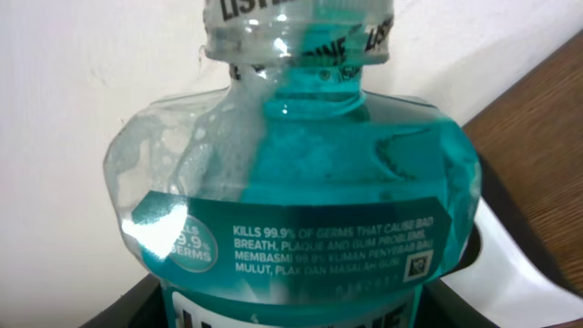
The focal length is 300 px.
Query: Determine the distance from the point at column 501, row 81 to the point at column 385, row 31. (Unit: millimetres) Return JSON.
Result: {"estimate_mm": 103}
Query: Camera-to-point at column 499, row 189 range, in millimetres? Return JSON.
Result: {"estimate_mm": 189}
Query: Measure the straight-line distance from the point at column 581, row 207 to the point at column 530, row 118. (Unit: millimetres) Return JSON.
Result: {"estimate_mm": 64}
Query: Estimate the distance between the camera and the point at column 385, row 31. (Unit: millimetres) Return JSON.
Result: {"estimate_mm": 191}
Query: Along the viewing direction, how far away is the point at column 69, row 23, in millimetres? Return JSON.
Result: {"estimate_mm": 181}
